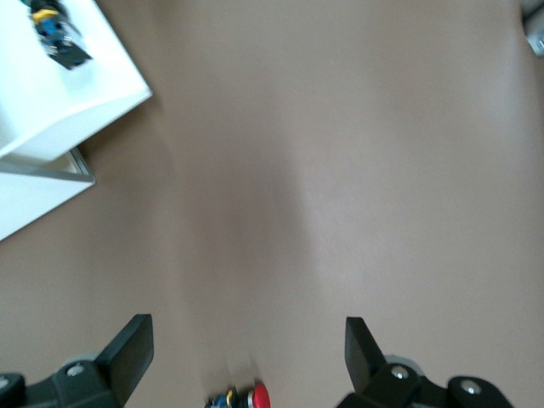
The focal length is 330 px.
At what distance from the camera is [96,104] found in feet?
1.024

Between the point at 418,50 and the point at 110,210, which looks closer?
the point at 418,50

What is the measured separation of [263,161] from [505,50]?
0.318 metres

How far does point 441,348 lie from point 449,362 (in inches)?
0.79

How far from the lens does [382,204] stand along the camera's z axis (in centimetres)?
40.4

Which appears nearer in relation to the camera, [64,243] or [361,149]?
[361,149]

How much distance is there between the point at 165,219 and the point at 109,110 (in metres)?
0.150

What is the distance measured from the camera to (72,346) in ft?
1.432

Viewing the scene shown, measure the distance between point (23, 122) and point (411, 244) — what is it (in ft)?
1.534

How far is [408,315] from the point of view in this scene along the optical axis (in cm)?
40.4

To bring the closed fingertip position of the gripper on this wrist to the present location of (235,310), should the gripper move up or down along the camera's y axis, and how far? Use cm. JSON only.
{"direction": "down", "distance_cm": 7.5}

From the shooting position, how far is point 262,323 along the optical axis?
417 millimetres

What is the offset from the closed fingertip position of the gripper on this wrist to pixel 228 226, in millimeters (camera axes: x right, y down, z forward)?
(-47, -33, 254)

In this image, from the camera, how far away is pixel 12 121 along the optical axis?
358mm

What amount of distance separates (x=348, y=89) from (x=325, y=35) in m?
0.074

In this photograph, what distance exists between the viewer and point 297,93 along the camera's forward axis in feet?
1.343

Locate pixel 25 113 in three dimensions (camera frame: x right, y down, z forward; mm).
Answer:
(-273, -101, 358)

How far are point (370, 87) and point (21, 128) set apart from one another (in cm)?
40.2

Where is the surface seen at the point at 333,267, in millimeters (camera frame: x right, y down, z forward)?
(74, 77, 409)

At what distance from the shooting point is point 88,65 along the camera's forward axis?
1.163 feet

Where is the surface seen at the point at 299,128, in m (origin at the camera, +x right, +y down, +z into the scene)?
(0.032, -0.095, 0.410)

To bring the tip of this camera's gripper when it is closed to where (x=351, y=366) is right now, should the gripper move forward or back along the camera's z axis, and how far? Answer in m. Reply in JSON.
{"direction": "back", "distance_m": 0.027}

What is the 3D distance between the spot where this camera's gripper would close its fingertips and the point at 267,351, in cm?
28.3

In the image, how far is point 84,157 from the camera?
431 millimetres
